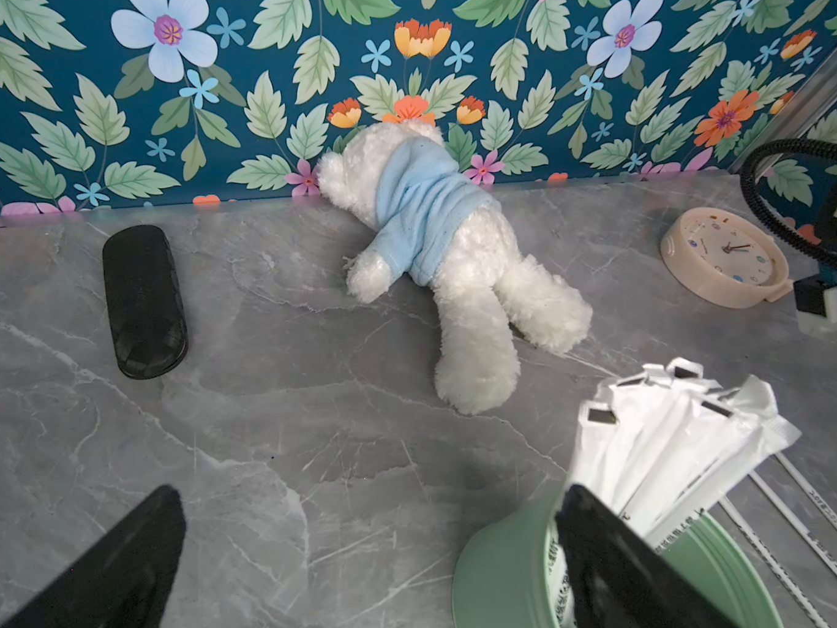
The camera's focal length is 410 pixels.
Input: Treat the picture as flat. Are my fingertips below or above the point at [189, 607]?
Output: above
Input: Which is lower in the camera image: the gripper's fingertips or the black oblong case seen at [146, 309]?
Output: the gripper's fingertips
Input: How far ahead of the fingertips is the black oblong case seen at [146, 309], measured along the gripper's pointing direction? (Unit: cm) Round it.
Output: 26 cm
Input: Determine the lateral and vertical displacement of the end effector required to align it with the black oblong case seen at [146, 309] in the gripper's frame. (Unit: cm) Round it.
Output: 21 cm to the left, then 11 cm down
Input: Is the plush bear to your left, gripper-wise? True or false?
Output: false
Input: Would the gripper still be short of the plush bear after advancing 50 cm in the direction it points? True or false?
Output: false
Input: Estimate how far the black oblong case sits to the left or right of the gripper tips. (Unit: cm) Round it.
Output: 21 cm to the left
